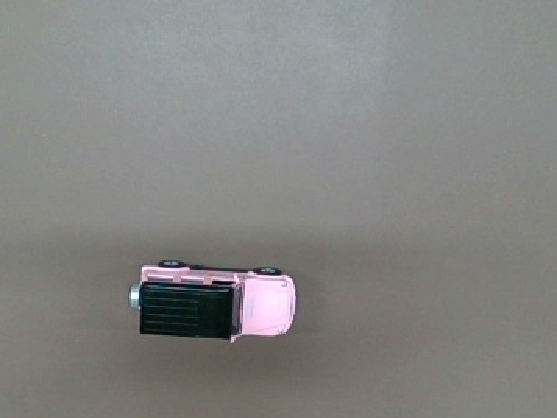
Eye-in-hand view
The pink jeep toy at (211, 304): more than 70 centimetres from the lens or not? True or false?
false
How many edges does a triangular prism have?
A triangular prism has nine edges.
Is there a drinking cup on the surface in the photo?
No, there is no drinking cup on the surface.
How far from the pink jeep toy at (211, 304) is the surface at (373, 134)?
19.0 centimetres
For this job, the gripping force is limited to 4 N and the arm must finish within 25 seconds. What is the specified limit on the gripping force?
4 N
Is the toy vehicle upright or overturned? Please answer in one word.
Upright
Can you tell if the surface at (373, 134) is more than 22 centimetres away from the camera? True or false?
true
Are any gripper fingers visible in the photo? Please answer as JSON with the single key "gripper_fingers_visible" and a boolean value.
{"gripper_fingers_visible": false}
